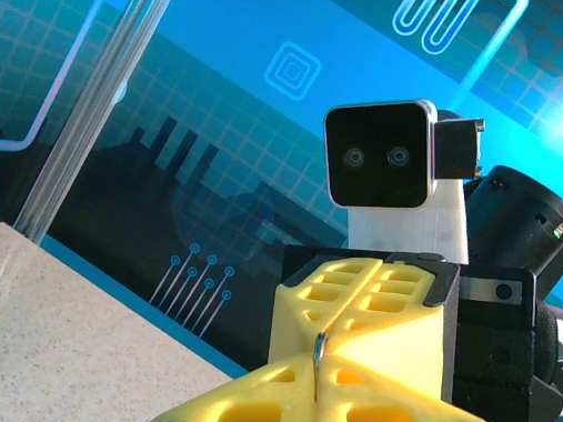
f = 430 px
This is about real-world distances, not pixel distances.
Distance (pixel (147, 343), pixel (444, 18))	67.7 centimeters
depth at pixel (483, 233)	22.1 centimeters
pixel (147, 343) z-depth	67.6 centimeters
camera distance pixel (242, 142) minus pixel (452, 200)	56.5 centimeters
